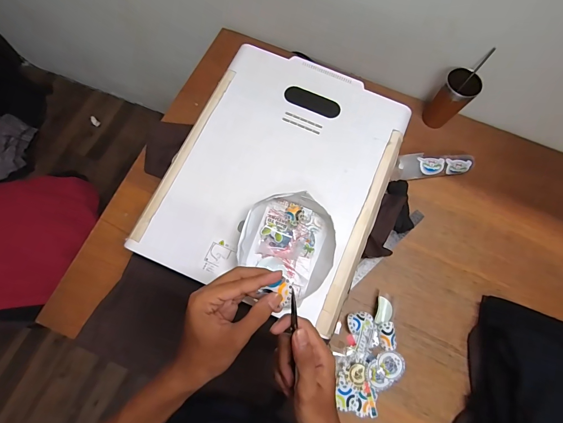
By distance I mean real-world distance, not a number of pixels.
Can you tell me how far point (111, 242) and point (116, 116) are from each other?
1.273m

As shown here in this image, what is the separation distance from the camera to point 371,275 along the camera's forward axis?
0.731m

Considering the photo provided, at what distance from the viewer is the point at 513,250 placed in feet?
2.525

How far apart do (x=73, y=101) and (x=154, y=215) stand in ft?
5.262

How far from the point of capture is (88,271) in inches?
27.33

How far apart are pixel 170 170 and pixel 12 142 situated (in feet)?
5.197

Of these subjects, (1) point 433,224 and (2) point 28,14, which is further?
(2) point 28,14

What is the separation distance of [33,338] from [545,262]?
6.112ft

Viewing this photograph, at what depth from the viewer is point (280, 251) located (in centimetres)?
55.7

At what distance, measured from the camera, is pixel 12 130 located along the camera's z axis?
5.398ft

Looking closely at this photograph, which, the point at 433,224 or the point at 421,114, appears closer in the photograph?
the point at 433,224

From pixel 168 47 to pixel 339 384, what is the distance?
1.911m

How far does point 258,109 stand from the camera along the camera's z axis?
65.0cm

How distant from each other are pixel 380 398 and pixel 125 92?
2.023 metres

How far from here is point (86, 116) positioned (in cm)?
171.4

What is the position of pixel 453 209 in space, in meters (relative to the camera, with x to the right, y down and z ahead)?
(0.433, -0.006, 0.790)

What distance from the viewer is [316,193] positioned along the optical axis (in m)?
0.596

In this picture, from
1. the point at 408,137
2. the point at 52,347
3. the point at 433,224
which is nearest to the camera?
the point at 433,224

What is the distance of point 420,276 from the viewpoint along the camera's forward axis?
0.725 meters

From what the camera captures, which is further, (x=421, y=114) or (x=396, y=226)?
(x=421, y=114)

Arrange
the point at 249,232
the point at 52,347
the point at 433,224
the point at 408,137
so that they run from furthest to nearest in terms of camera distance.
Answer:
the point at 52,347 → the point at 408,137 → the point at 433,224 → the point at 249,232

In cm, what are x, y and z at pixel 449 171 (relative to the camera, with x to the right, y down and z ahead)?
(42.1, -10.1, 78.3)

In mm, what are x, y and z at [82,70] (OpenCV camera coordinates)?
(-1138, -808, 1796)
